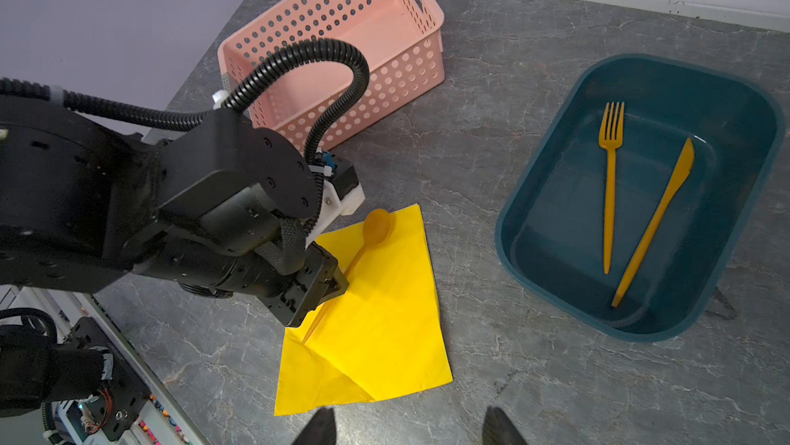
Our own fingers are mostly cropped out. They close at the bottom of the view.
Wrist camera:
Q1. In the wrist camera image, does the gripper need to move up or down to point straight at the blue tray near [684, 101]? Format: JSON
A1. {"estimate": "up"}

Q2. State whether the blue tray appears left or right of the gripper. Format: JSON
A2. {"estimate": "right"}

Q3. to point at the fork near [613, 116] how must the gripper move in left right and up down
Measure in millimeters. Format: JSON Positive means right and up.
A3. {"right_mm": 234, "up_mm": 54}

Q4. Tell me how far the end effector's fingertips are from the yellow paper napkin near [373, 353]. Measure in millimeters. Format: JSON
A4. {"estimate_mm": 265}

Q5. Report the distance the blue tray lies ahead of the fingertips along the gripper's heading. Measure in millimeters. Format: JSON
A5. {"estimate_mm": 273}

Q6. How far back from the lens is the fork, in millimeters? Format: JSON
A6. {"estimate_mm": 347}

